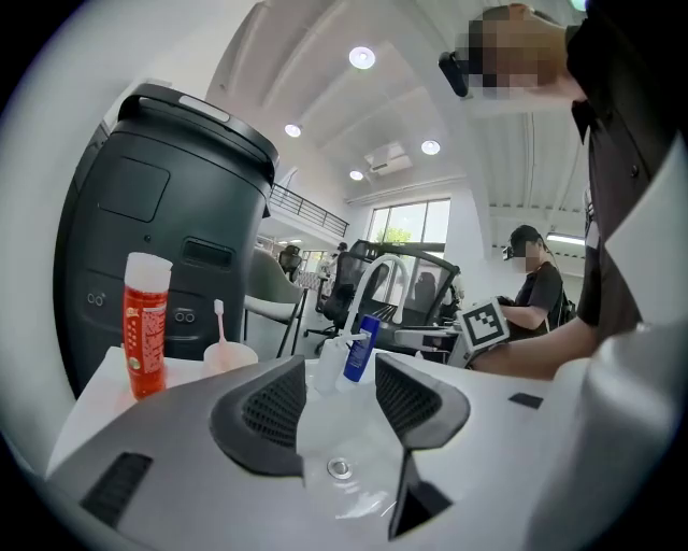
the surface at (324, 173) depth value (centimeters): 555
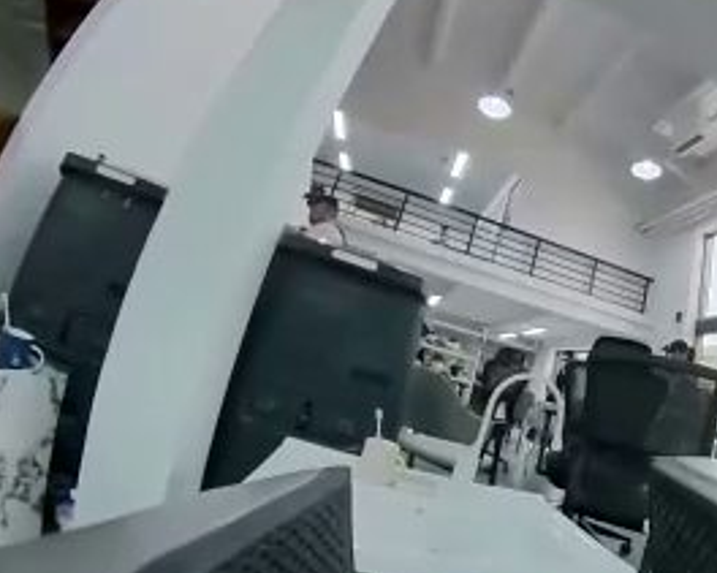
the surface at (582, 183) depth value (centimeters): 558
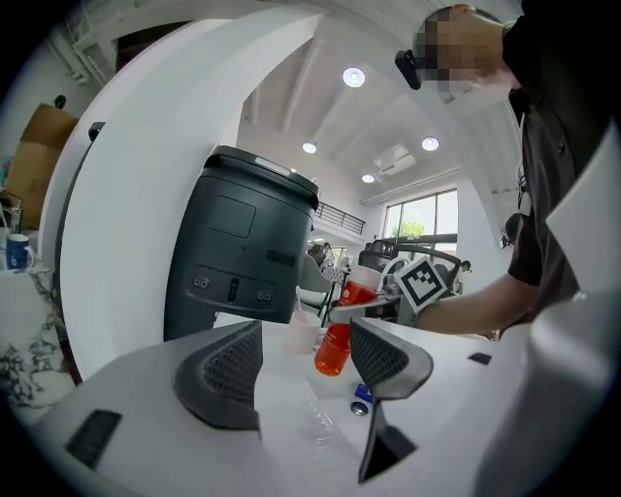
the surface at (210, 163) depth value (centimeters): 43
